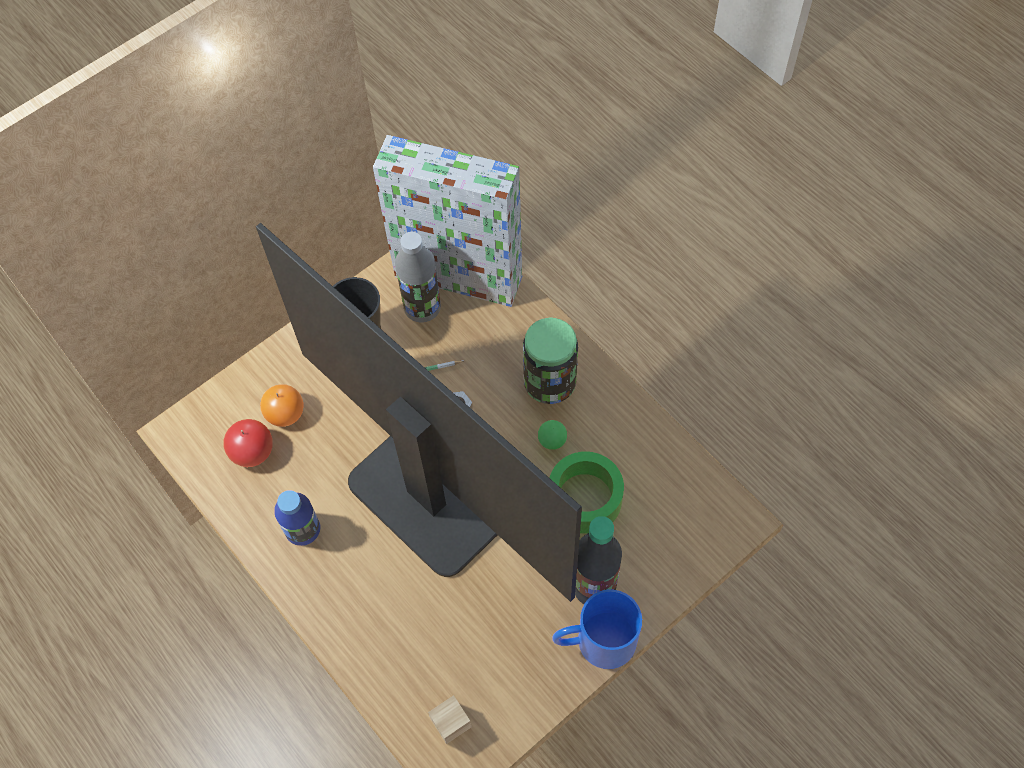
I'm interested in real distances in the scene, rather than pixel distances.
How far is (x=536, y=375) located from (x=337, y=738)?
3.540 ft

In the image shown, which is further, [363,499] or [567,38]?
[567,38]

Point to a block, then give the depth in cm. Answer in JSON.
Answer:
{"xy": [450, 719], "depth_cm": 157.2}

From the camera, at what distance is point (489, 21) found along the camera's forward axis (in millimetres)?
3297

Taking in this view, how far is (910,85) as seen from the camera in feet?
10.390

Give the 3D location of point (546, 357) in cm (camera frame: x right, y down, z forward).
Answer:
(4.8, -3.7, 170.3)

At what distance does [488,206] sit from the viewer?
65.70 inches

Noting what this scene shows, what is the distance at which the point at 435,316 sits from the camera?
1888mm

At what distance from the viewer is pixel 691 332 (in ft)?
9.348

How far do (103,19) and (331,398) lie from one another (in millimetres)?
1998

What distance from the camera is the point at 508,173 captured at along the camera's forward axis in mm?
1660

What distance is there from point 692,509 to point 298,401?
589 millimetres

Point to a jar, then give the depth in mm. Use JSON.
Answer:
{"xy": [550, 360], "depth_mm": 1701}

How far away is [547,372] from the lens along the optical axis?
5.648 feet

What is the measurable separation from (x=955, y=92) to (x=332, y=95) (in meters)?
1.886

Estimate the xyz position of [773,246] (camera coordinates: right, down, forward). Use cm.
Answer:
(63.1, -33.2, 295.2)

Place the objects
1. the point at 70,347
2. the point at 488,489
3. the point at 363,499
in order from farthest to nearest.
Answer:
the point at 70,347, the point at 363,499, the point at 488,489

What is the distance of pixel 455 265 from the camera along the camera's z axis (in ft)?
6.018

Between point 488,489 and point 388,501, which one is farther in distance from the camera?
point 388,501
